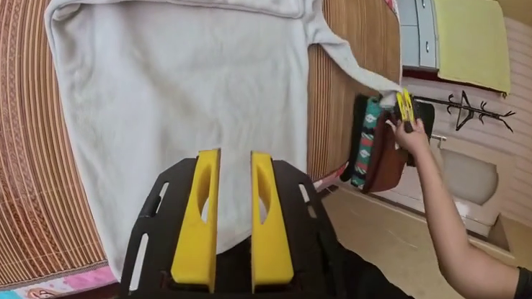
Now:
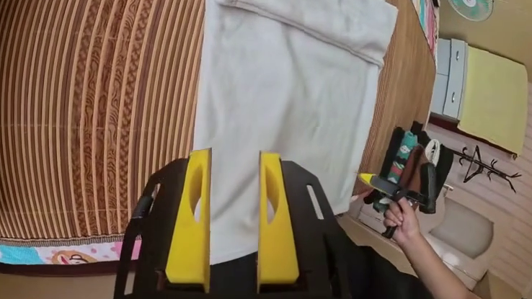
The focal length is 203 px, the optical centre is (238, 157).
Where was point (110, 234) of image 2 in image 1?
[57, 272]
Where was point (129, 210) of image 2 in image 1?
[61, 252]
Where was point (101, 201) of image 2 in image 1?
[39, 249]
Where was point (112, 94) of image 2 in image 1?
[14, 171]
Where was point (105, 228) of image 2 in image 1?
[51, 268]
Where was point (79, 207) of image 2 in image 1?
[28, 256]
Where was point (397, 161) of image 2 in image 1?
[365, 131]
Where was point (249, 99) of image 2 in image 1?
[117, 139]
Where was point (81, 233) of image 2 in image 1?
[37, 274]
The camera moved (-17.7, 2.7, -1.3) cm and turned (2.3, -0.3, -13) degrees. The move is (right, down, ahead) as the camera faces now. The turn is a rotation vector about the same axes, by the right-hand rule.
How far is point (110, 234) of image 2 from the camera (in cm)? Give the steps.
Match in image 1: (57, 272)
Lens distortion: too large to triangulate
Depth ~ 25.0 cm
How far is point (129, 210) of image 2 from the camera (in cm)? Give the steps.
Match in image 1: (61, 252)
Lens distortion: too large to triangulate
Depth ~ 25.3 cm
